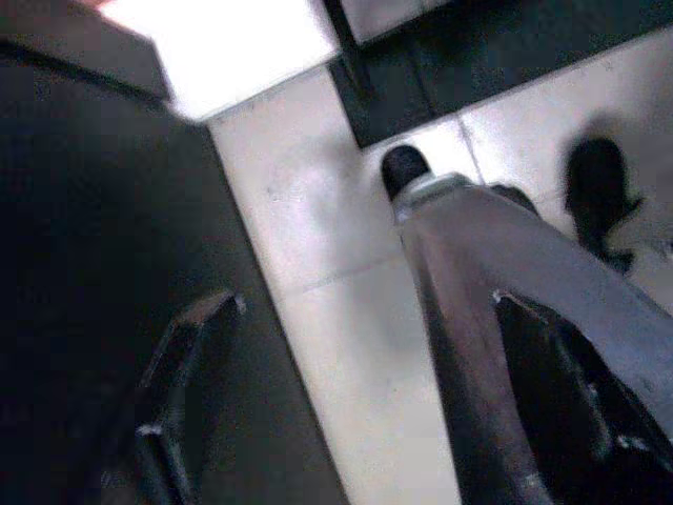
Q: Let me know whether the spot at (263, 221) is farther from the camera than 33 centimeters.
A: yes
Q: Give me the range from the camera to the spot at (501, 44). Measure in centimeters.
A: Around 57.5 centimeters.
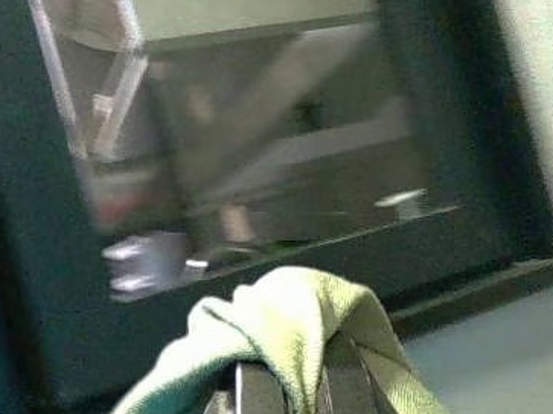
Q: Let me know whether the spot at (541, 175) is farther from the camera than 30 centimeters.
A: yes
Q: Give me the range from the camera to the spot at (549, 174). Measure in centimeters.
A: Around 76.3 centimeters.
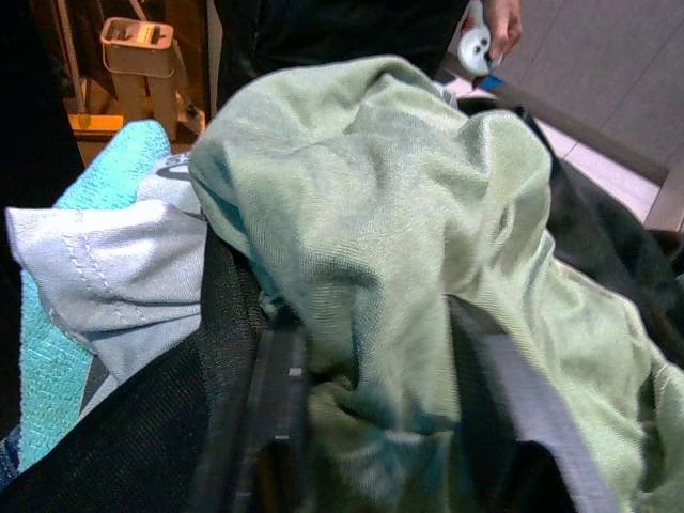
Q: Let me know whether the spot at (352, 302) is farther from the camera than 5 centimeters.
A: yes
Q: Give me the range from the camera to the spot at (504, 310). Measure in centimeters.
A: Around 11.6 centimeters.
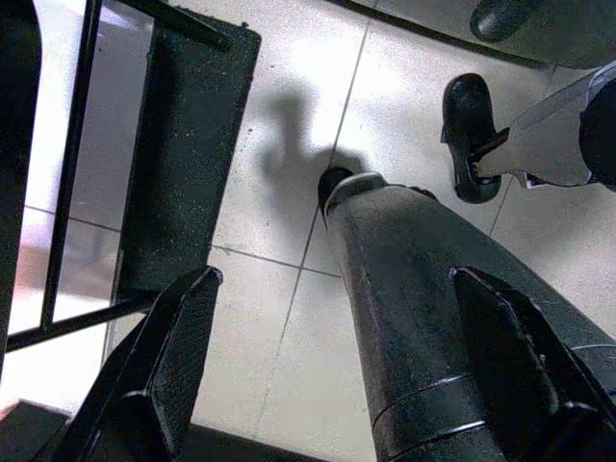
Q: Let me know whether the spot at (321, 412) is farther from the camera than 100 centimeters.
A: no
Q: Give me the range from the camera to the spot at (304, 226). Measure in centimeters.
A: Around 62.8 centimeters.
